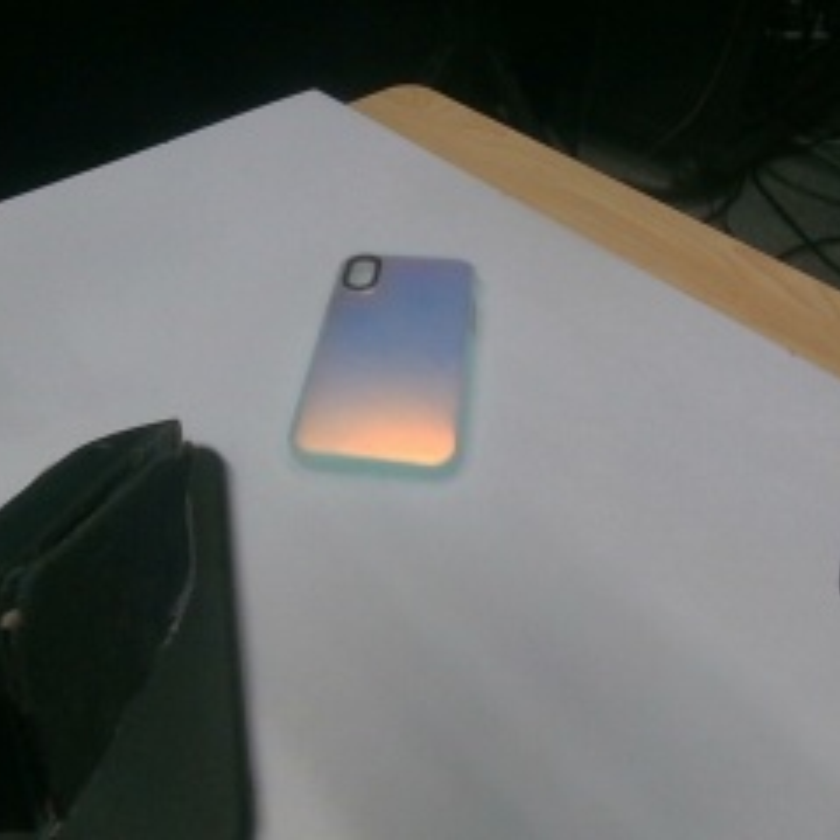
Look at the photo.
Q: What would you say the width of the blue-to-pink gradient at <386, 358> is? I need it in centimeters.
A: 7.6 centimeters or so.
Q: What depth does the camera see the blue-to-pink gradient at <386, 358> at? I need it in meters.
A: Somewhere near 0.366 meters.
